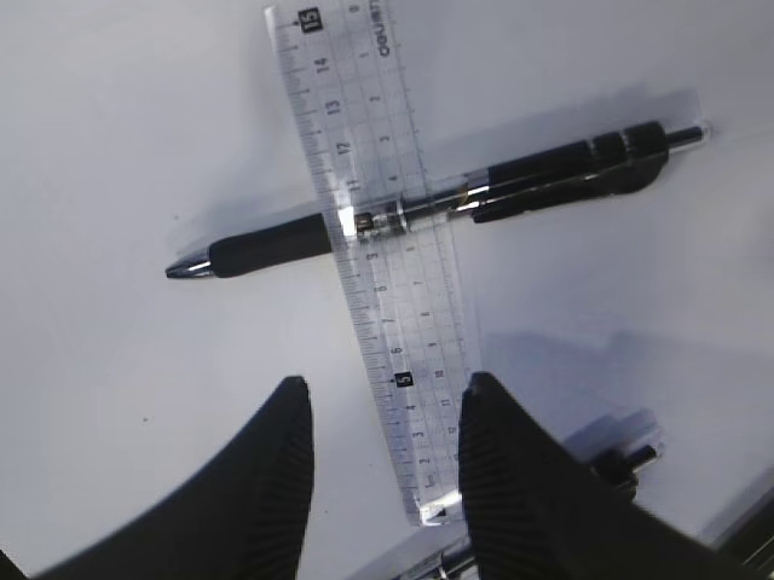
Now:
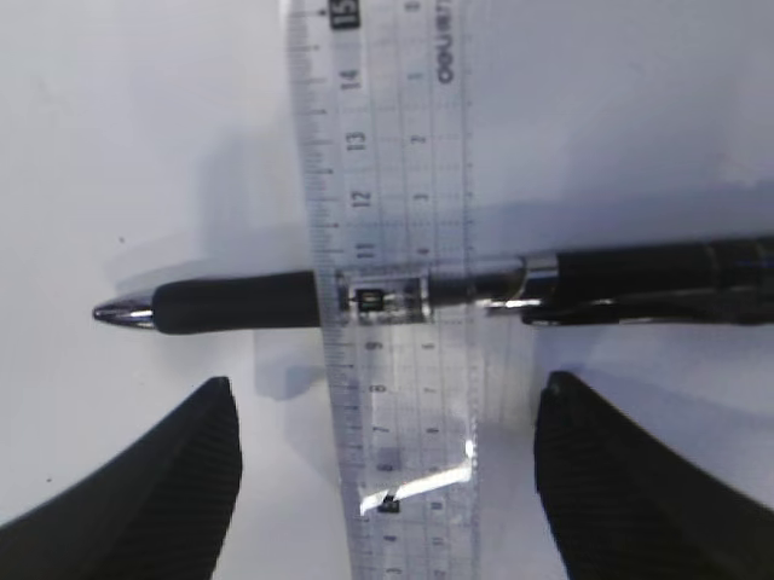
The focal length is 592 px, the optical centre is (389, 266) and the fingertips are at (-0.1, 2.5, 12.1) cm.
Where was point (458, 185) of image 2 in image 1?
[408, 126]
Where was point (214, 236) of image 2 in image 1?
[241, 200]
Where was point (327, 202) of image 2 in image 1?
[321, 154]
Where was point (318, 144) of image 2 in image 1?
[308, 113]
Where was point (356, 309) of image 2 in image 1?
[354, 231]
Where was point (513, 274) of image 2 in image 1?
[459, 186]
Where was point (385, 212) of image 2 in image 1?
[361, 154]
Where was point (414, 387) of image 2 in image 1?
[406, 282]
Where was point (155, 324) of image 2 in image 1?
[213, 271]
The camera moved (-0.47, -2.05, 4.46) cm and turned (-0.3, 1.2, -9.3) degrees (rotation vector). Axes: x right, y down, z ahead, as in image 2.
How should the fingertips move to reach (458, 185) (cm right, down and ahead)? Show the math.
Same point in image 1: (408, 126)
Lens distortion: small
With the camera's turn undone = (408, 126) rotated by (0.3, -1.2, 9.3) degrees = (418, 127)
Parallax in y = 127 − 185 = -58 px
Pixels from centre = 127 − 266 = -139 px
Depth = (focal length × move down − pixels from centre × move ahead) ÷ parallax = (592 × (-2.05) − (-139) × 4.46) ÷ (-58) = (-1213.6 − (-619.94)) ÷ (-58) = -593.66 ÷ (-58) = 10.2 cm
Right of the camera = (x − centre x) × depth ÷ focal length = (458 − 389) × 10.2 ÷ 592 = 1.2 cm
Down from the camera = (y − centre y) × depth ÷ focal length = (185 − 266) × 10.2 ÷ 592 = -1.4 cm
From the fingertips = (right, down, depth) − fingertips = (1.2, -1.4, 10.2) − (-0.1, 2.5, 12.1) = (1.3, -3.9, -1.9) cm
Would closing now pinch that exact spot? no
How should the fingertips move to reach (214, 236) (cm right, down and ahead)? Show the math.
Same point in image 1: (241, 200)
Lens distortion: small
With the camera's turn undone = (241, 200) rotated by (0.3, -1.2, 9.3) degrees = (241, 172)
Parallax in y = 172 − 236 = -64 px
Pixels from centre = 172 − 266 = -94 px
Depth = (focal length × move down − pixels from centre × move ahead) ÷ parallax = (592 × (-2.05) − (-94) × 4.46) ÷ (-64) = (-1213.6 − (-419.24)) ÷ (-64) = -794.36 ÷ (-64) = 12.4 cm
Right of the camera = (x − centre x) × depth ÷ focal length = (214 − 389) × 12.4 ÷ 592 = -3.7 cm
Down from the camera = (y − centre y) × depth ÷ focal length = (236 − 266) × 12.4 ÷ 592 = -0.6 cm
From the fingertips = (right, down, depth) − fingertips = (-3.7, -0.6, 12.4) − (-0.1, 2.5, 12.1) = (-3.6, -3.1, 0.3) cm
Would closing now pinch that exact spot? no
